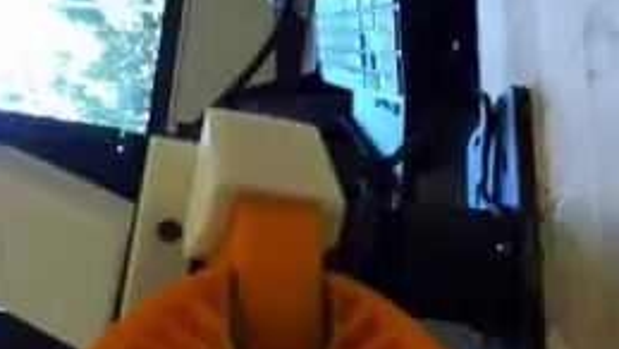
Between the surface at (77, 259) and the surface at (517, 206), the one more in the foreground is the surface at (77, 259).
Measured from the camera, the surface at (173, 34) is 287 centimetres away.
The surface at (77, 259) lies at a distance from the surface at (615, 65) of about 25 centimetres.
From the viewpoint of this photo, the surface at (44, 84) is 283 centimetres away.
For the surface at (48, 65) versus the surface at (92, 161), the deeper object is the surface at (48, 65).
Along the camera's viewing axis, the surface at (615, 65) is 40 centimetres out.
